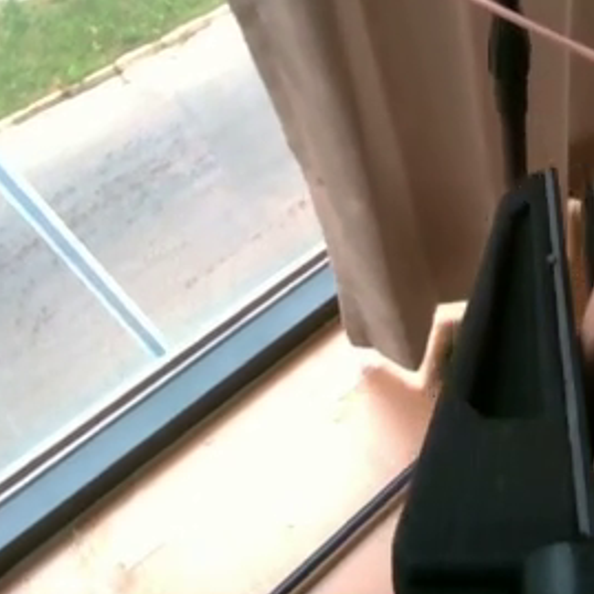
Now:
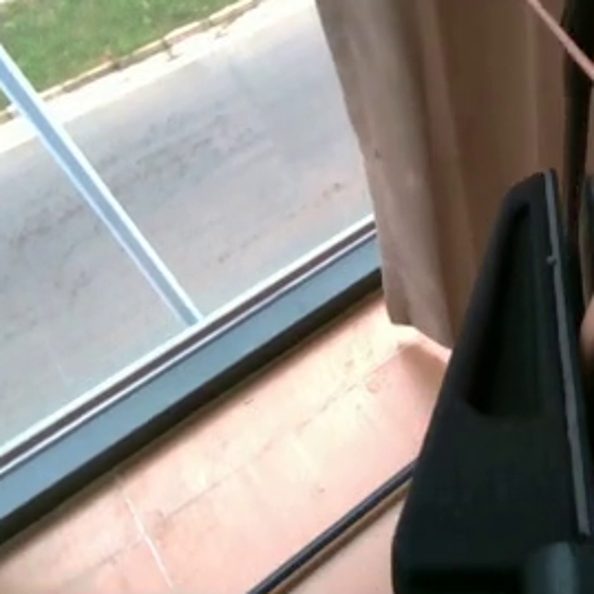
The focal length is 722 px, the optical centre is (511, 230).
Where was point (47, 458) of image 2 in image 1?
[15, 498]
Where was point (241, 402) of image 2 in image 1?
[215, 428]
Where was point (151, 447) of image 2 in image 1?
[124, 479]
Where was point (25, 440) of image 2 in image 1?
out of view
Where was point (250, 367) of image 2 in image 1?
[222, 392]
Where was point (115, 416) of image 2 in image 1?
[85, 450]
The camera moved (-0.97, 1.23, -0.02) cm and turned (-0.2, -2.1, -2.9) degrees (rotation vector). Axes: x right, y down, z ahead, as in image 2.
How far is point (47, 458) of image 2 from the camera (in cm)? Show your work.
In image 1: (15, 498)
Lens distortion: small
Corrected for the turn = (15, 498) rotated by (0.2, 2.1, 2.9) degrees = (41, 465)
Parallax in y = 465 - 458 = 7 px, too small to triangulate
Estimated depth ≈ 126.4 cm
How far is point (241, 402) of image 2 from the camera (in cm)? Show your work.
In image 1: (215, 428)
Lens distortion: small
Corrected for the turn = (215, 428) rotated by (0.2, 2.1, 2.9) degrees = (236, 408)
Parallax in y = 408 - 402 = 6 px, too small to triangulate
Estimated depth ≈ 137.7 cm
